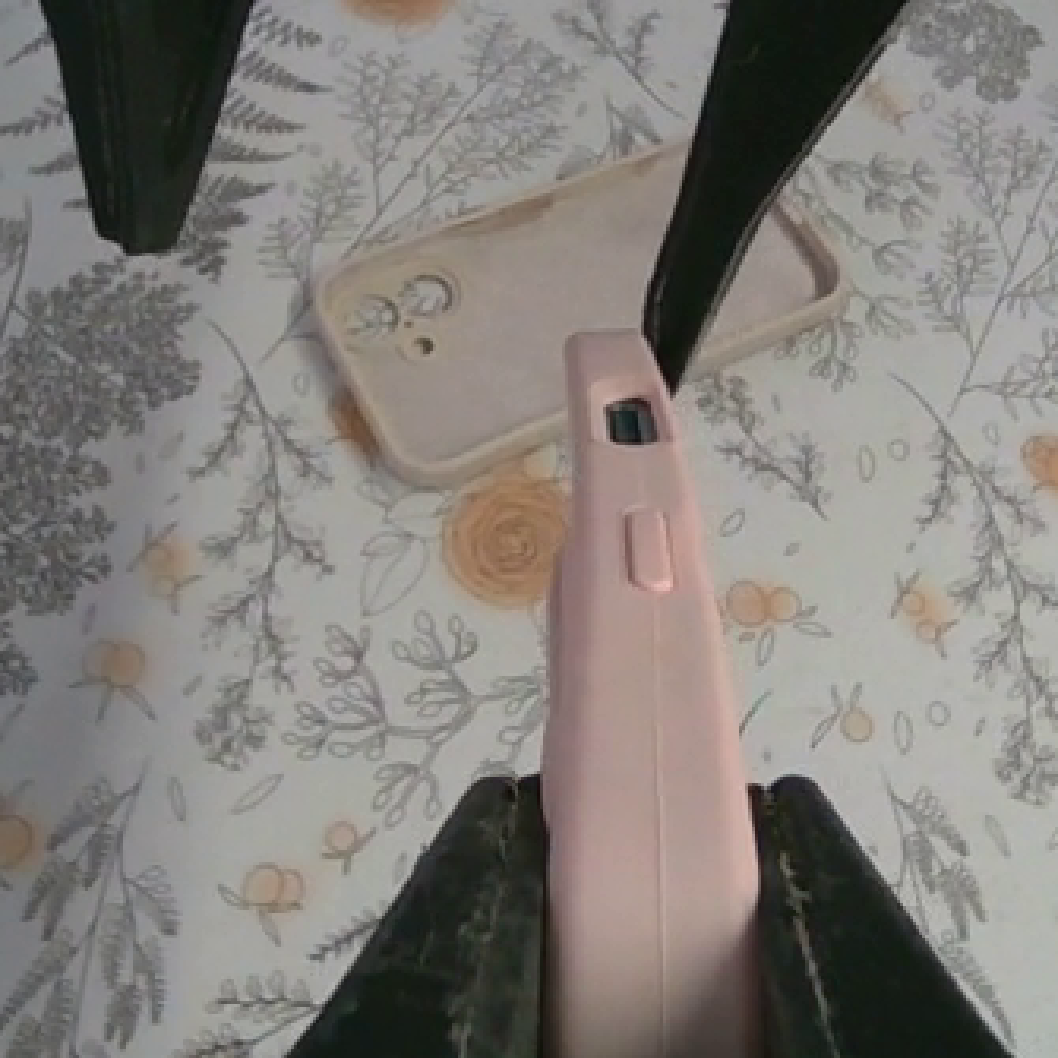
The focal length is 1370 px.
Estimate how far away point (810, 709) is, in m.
0.36
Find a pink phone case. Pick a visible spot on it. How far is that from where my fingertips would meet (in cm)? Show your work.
Where the fingertips would meet: pixel (644, 857), depth ≈ 9.5 cm
Pink phone case: pixel (655, 863), depth ≈ 7.6 cm
Ahead = object depth - fingertip depth = 7.6 - 9.5 = -1.9 cm
Right of the fingertips ≈ 0.0 cm
Down from the fingertips ≈ -0.6 cm
Straight-line distance = √(ahead² + right² + down²) = √((-1.9)² + 0.0² + (-0.6)²) = 2.0 cm
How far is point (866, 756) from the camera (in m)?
0.35
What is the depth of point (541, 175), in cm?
44.1
